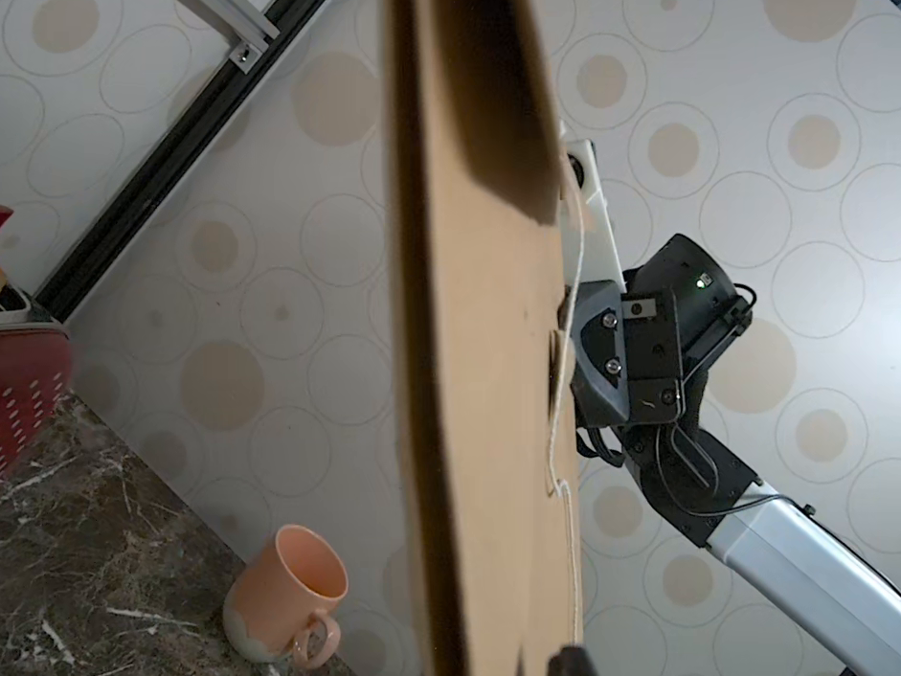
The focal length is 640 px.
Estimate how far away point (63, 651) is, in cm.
48.6
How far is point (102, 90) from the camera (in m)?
0.639
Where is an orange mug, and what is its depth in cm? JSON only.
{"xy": [286, 592], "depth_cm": 59.9}
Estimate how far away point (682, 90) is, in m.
0.754
